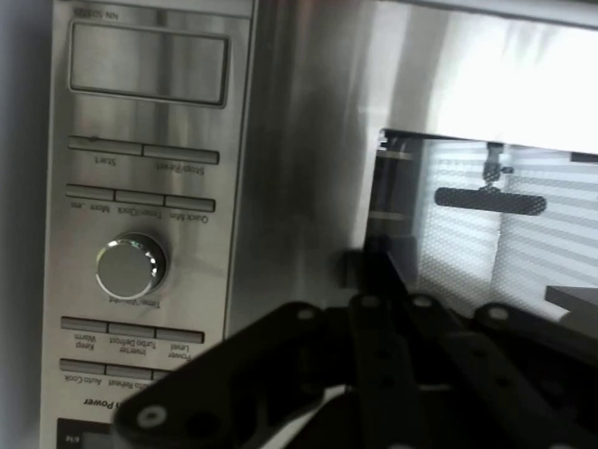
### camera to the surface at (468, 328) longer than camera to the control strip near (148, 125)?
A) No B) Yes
A

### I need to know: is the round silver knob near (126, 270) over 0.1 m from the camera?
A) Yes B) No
A

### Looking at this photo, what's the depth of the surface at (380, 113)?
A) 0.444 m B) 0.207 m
B

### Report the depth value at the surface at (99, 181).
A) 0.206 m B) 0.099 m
A

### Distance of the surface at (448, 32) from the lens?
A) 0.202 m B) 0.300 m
A

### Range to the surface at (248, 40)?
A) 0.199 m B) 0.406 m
A

